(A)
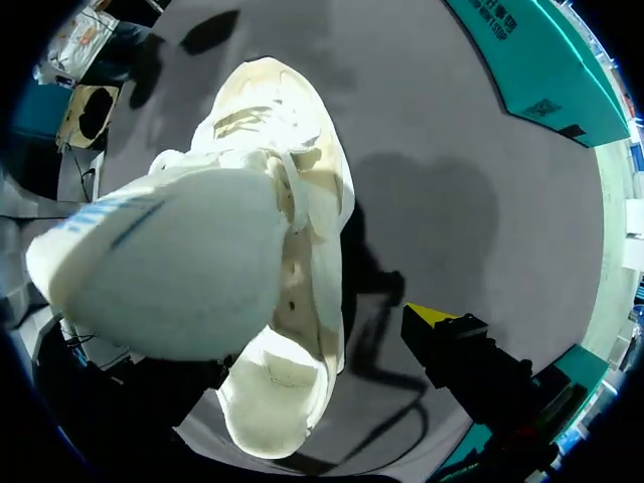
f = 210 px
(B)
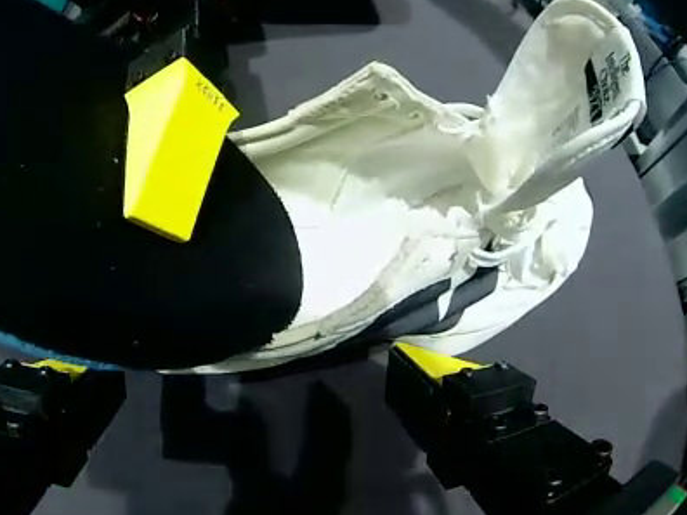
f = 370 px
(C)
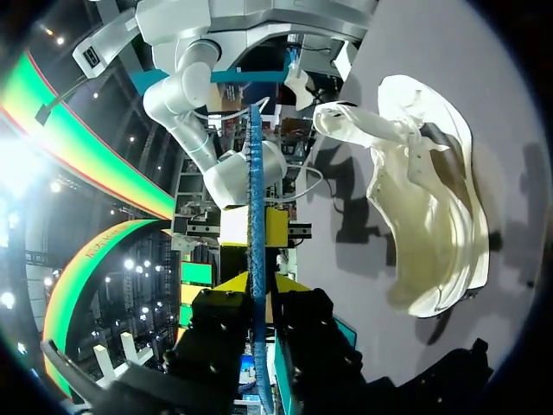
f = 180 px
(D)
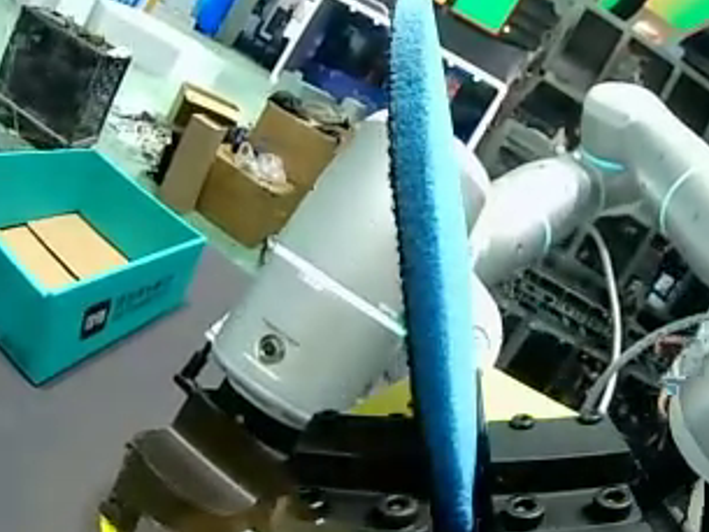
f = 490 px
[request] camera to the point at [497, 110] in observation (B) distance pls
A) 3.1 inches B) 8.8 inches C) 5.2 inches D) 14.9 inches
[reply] C) 5.2 inches
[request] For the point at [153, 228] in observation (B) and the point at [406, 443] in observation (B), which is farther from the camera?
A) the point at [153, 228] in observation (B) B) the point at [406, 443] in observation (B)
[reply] B) the point at [406, 443] in observation (B)
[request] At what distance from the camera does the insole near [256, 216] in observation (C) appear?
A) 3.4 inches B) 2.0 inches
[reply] A) 3.4 inches
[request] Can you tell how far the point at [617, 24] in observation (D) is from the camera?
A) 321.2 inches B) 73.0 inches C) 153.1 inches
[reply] B) 73.0 inches
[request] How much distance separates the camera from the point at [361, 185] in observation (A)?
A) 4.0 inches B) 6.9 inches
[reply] B) 6.9 inches
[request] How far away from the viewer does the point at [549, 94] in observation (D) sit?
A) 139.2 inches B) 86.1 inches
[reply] B) 86.1 inches
